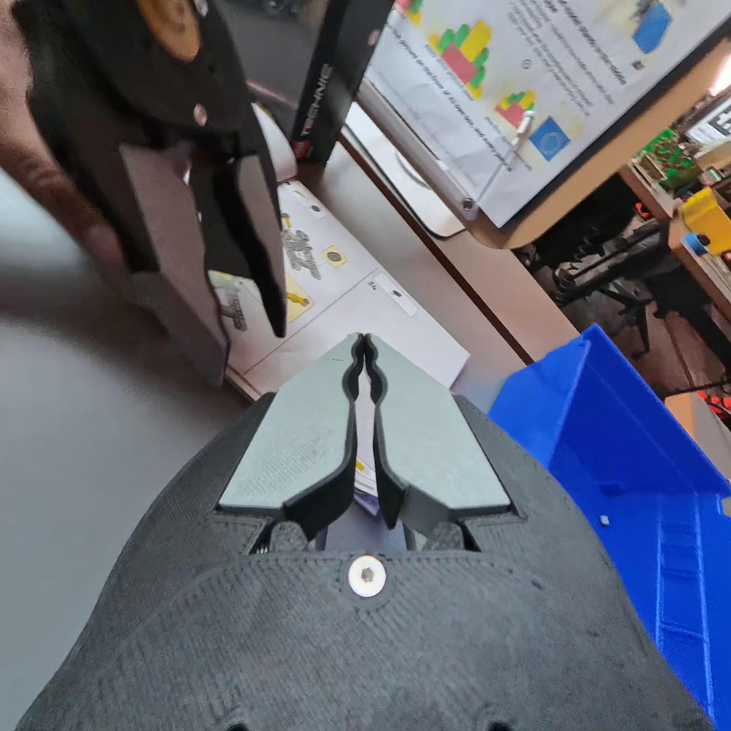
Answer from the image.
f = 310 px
Query: What is the depth value of the point at 101,79? Use a full sentence.
Result: The distance between the lens and the point at 101,79 is 0.097 m.
Query: For this image, determine the depth of the point at 620,490. Use a full sentence.
Result: Seen from the camera, the point at 620,490 lies at a depth of 0.353 m.
Query: depth of the point at 88,39
Use a full sentence.
Result: The camera is separated from the point at 88,39 by 0.091 m.
Query: Which one is more in the foreground, the point at 683,82 or the point at 450,433? Use a full sentence.
Result: Of the two, the point at 683,82 and the point at 450,433, the one nearest the camera is the point at 450,433.
Query: Check whether the distance from the camera to the point at 198,137 exceeds 0.092 m.
Result: yes
